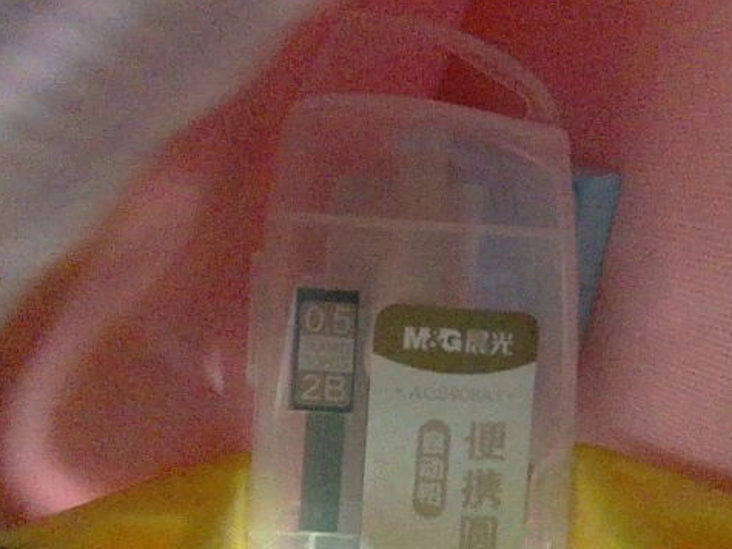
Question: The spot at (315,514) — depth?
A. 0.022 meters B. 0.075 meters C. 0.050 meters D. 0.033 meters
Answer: B

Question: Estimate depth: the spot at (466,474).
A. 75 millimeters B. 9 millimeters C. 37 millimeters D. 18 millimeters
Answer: A

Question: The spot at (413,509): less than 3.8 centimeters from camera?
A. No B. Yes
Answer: A

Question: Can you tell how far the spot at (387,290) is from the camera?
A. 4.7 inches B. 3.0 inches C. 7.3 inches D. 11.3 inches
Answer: B

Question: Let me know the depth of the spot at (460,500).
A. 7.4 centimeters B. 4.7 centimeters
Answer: A

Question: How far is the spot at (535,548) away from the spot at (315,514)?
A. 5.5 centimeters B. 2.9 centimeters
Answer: B

